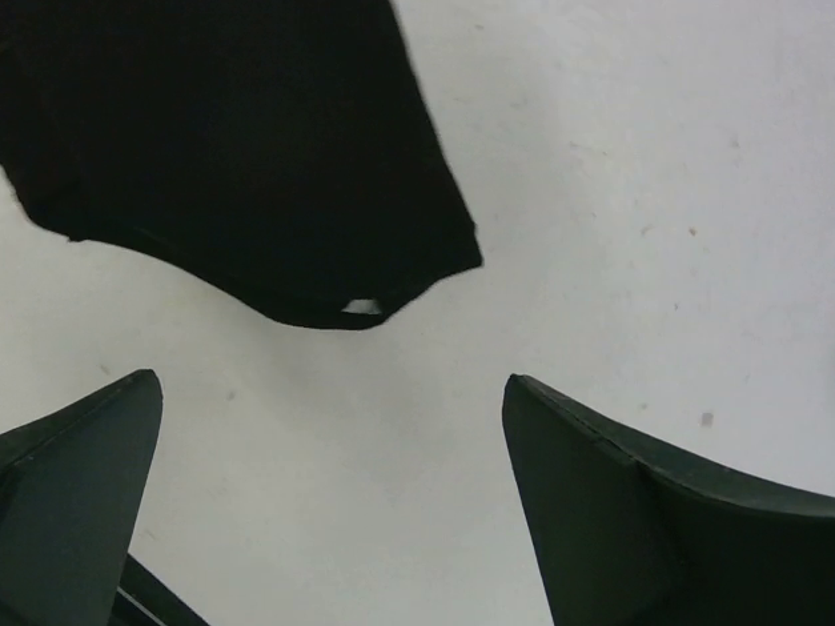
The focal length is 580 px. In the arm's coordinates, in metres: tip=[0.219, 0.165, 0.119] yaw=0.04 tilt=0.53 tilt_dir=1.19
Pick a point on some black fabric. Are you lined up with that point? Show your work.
Black fabric: at (203, 124)
Where the gripper would land: (277, 261)
Gap right in the image ~ -0.026 m
Gap up in the image ~ 0.055 m
Image right, in the arm's axes = (cos(yaw), sin(yaw)) = (cos(0.04), sin(0.04)) = (0.999, 0.040)
Image up, in the arm's axes = (-sin(yaw), cos(yaw)) = (-0.040, 0.999)
Move = gap right * image right + gap up * image up = -0.026 * (0.999, 0.040) + 0.055 * (-0.040, 0.999) = (-0.028, 0.054) m
Target = tip + move = (0.219, 0.165) + (-0.028, 0.054) = (0.191, 0.219) m
Length of the move = sqrt((-0.028)**2 + 0.054**2) = 0.061 m
Lined up (within 0.02 m)? 0.061 >= 0.02, so no
